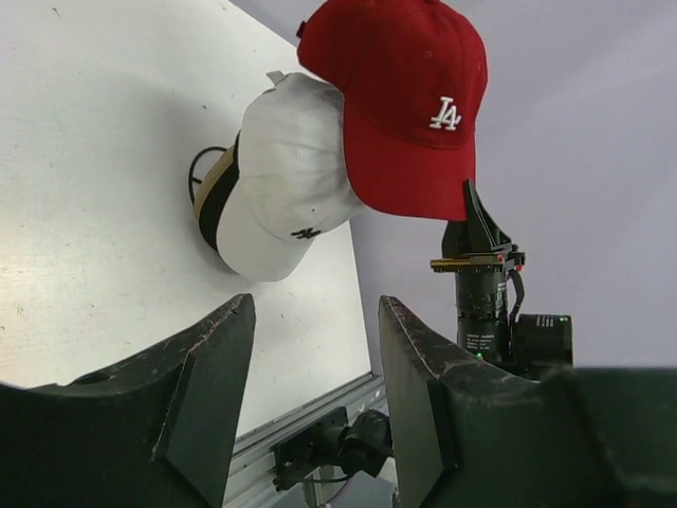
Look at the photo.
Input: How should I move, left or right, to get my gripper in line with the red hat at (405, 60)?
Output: Right.
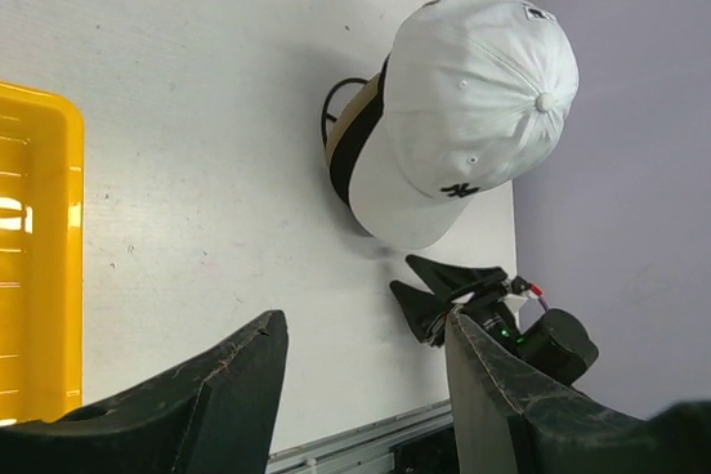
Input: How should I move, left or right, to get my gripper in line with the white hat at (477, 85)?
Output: Right.
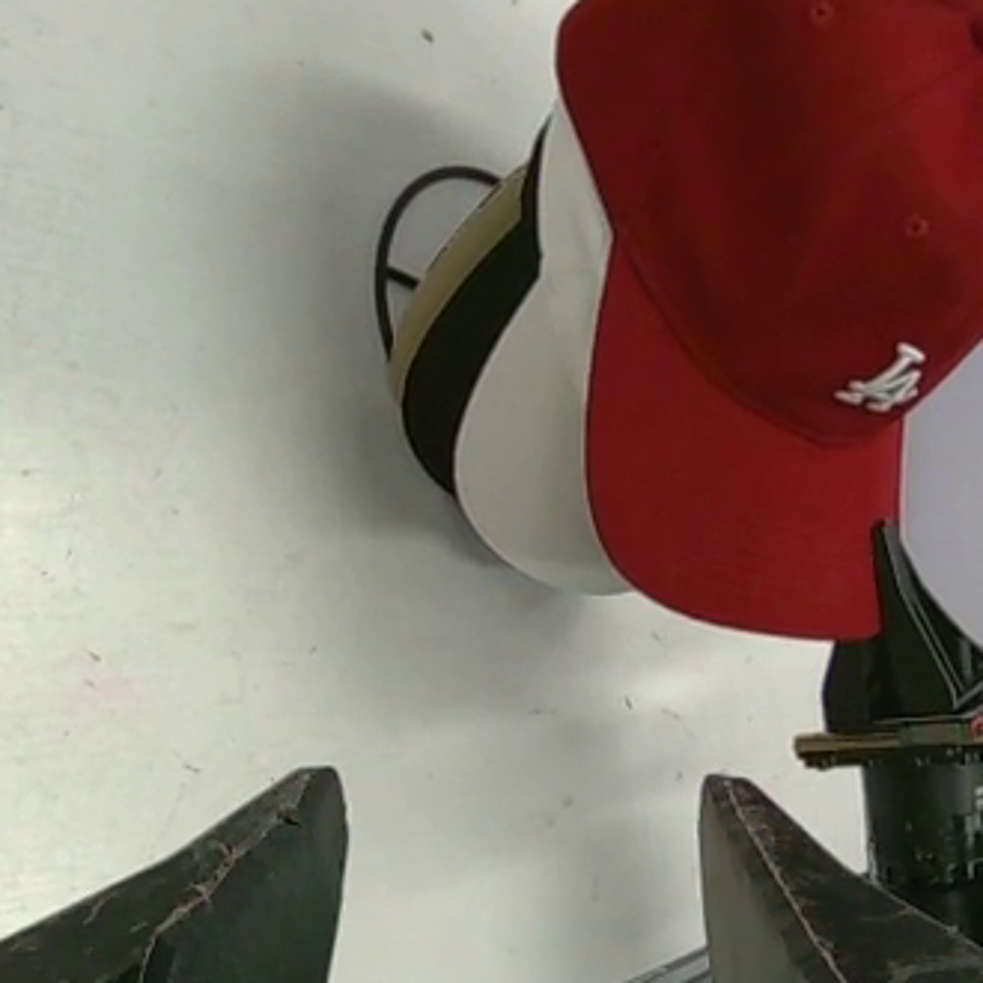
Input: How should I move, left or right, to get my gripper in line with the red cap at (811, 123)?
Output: Right.
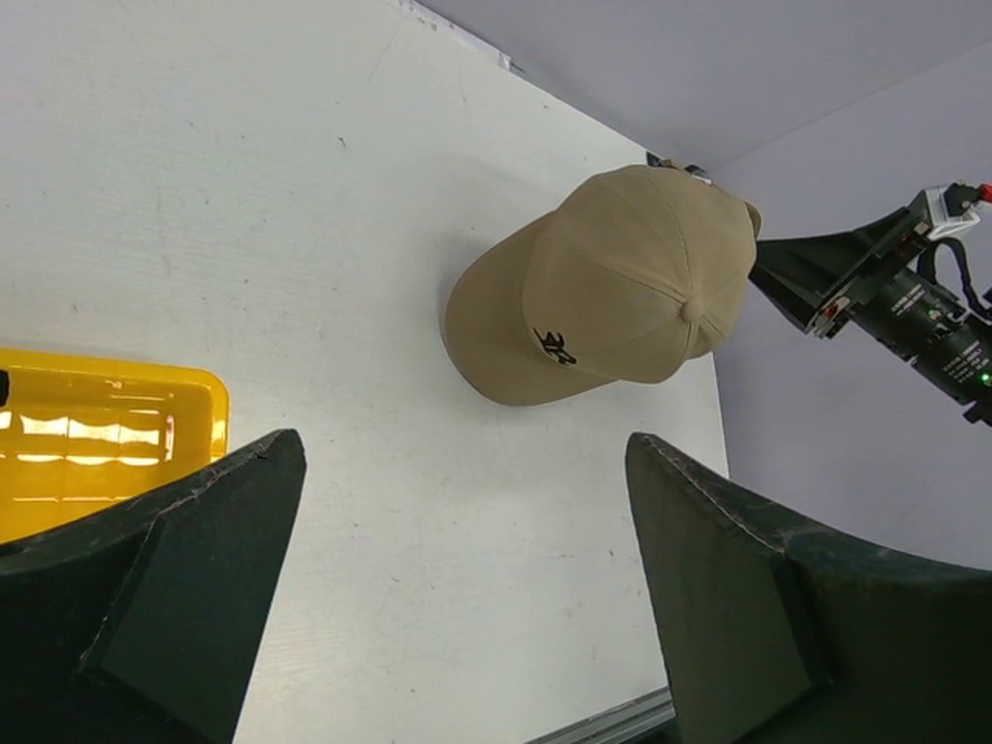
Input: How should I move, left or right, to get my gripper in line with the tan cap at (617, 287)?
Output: Right.
